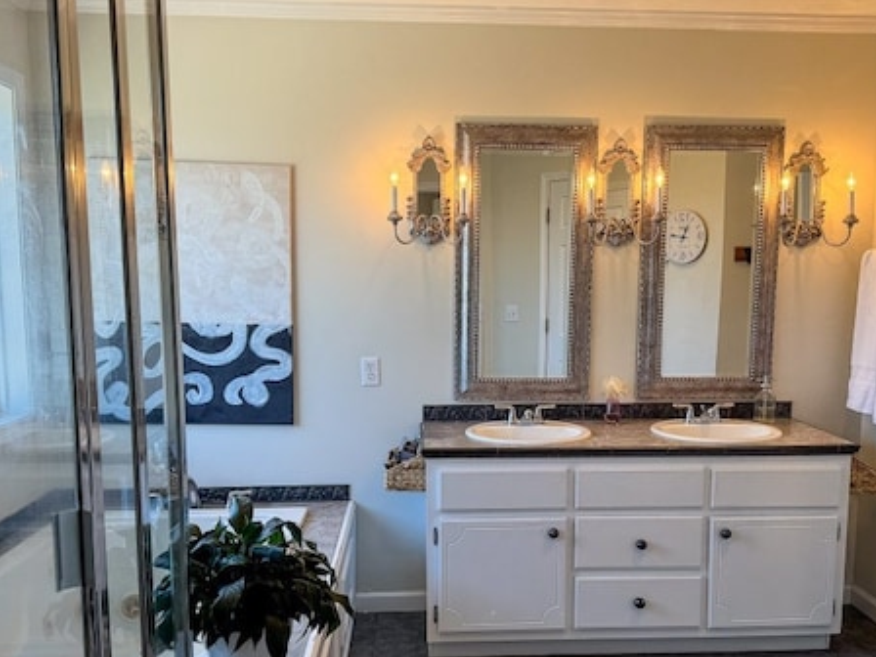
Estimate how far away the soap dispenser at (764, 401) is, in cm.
344.1
